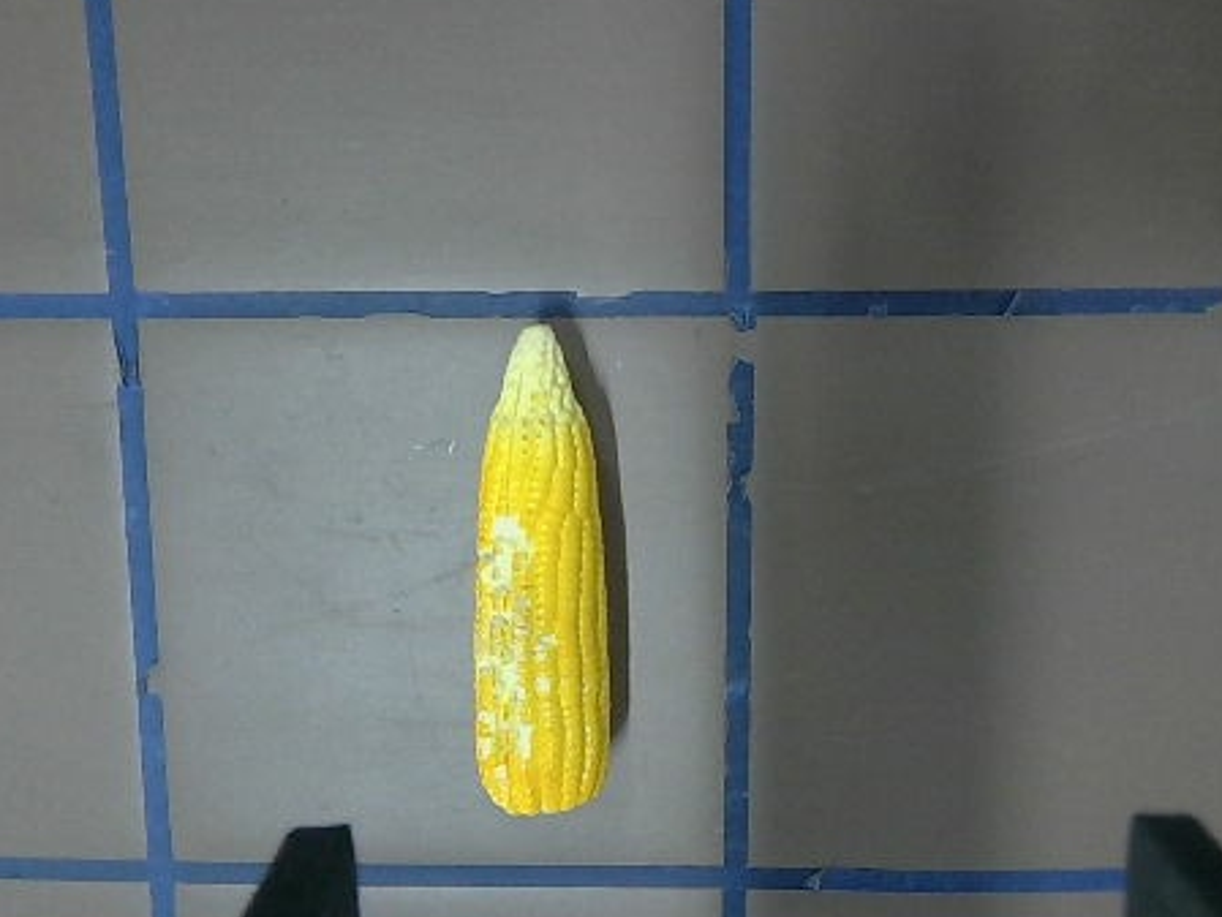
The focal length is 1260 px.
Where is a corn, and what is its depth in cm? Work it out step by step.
Pixel: (537, 537)
Edge pixels: (541, 325), (541, 812)
Apparent size = 812 - 325 = 487 px
Actual size ≈ 18.1 cm
Distance from the camera = focal length × actual size / apparent size = 1260 × 18.1 / 487 = 46.8 cm
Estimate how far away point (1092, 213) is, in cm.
47.1
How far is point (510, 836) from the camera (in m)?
0.522
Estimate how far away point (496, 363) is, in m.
0.488
